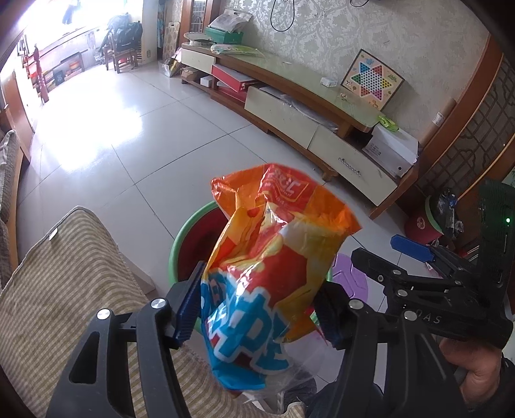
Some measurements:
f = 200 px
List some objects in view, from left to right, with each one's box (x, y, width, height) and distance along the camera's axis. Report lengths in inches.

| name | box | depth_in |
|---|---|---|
| wooden TV cabinet | [182, 44, 236, 175] | 35.1 |
| white cardboard box | [200, 75, 14, 13] | 46.7 |
| red box | [211, 64, 48, 29] | 37.3 |
| red box | [217, 81, 30, 22] | 42.5 |
| Chinese checkers board | [341, 49, 63, 61] | 30.9 |
| white cardboard box | [363, 123, 55, 54] | 27.9 |
| red trash can | [404, 196, 39, 48] | 32.3 |

